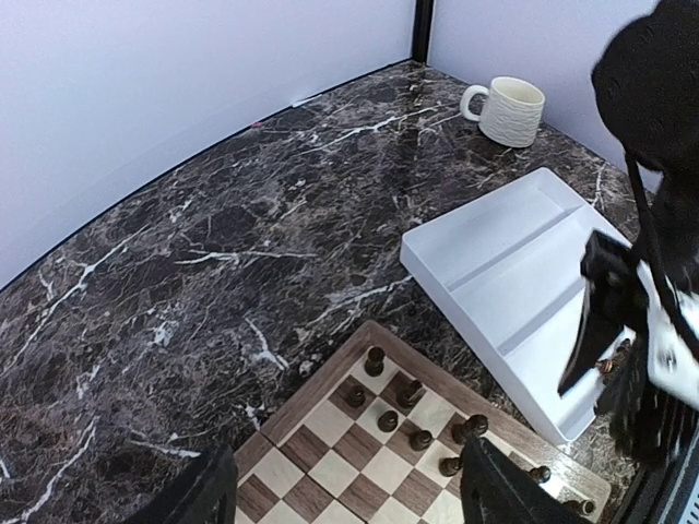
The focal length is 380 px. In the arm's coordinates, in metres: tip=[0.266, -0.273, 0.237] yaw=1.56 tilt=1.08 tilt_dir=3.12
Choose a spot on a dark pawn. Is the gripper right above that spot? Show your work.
Dark pawn: at (375, 359)
Spot straight below the gripper: (346, 494)
Gap right in the image ≈ 0.026 m
Gap up in the image ≈ 0.113 m
Image right, in the arm's axes = (cos(yaw), sin(yaw)) = (cos(1.56), sin(1.56)) = (0.011, 1.000)
Image up, in the arm's axes = (-sin(yaw), cos(yaw)) = (-1.000, 0.011)
Move = gap right · image right + gap up · image up = 0.026 · (0.011, 1.000) + 0.113 · (-1.000, 0.011) = (-0.113, 0.027) m
Target = tip + move = (0.266, -0.273) + (-0.113, 0.027) = (0.153, -0.246) m
Length of the move = √((-0.113)² + 0.027²) = 0.116 m
Lined up (within 0.02 m)? 0.116 ≥ 0.02, so no
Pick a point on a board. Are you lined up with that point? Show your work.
Board: at (319, 464)
Spot straight below the gripper: (346, 494)
Gap right in the image ≈ -0.021 m
Gap up in the image ≈ 0.026 m
Image right, in the arm's axes = (cos(yaw), sin(yaw)) = (cos(1.56), sin(1.56)) = (0.011, 1.000)
Image up, in the arm's axes = (-sin(yaw), cos(yaw)) = (-1.000, 0.011)
Move = gap right · image right + gap up · image up = -0.021 · (0.011, 1.000) + 0.026 · (-1.000, 0.011) = (-0.026, -0.021) m
Target = tip + move = (0.266, -0.273) + (-0.026, -0.021) = (0.240, -0.294) m
Length of the move = √((-0.026)² + (-0.021)²) = 0.033 m
Lined up (within 0.02 m)? 0.033 ≥ 0.02, so no
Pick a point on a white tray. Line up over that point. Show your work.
White tray: at (496, 261)
Spot straight below the gripper: (346, 494)
Gap right in the image ≈ 0.177 m
Gap up in the image ≈ 0.236 m
Image right, in the arm's axes = (cos(yaw), sin(yaw)) = (cos(1.56), sin(1.56)) = (0.011, 1.000)
Image up, in the arm's axes = (-sin(yaw), cos(yaw)) = (-1.000, 0.011)
Move = gap right · image right + gap up · image up = 0.177 · (0.011, 1.000) + 0.236 · (-1.000, 0.011) = (-0.234, 0.180) m
Target = tip + move = (0.266, -0.273) + (-0.234, 0.180) = (0.032, -0.093) m
Length of the move = √((-0.234)² + 0.180²) = 0.295 m
Lined up already (within 0.02 m)? 0.295 ≥ 0.02, so no
